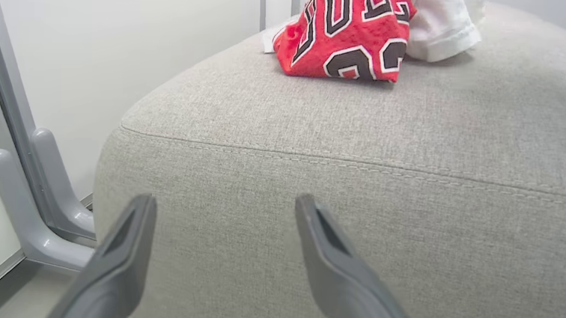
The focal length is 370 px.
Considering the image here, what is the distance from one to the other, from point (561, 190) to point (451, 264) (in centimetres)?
7.5

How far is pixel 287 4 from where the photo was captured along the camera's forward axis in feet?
4.646

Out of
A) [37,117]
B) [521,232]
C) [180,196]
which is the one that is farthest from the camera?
[37,117]

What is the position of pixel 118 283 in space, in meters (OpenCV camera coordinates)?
(-0.035, 0.027, 0.073)

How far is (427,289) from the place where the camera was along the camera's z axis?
0.801 feet

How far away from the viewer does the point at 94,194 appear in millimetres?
345

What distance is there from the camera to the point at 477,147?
9.86 inches

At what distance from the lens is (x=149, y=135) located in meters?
0.309

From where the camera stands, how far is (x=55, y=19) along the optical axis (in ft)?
1.767

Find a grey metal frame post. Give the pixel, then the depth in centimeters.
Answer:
[11, 146], 49.2 centimeters

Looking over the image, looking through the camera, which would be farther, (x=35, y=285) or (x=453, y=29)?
(x=35, y=285)

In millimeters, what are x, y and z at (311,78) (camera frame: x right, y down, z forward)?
(24, -71, 335)

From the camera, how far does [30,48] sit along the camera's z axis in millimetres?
503

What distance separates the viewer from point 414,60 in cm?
35.8

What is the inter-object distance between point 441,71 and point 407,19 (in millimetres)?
54

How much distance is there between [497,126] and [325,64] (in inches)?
5.32

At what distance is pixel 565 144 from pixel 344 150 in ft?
0.443

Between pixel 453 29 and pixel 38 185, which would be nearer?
pixel 453 29
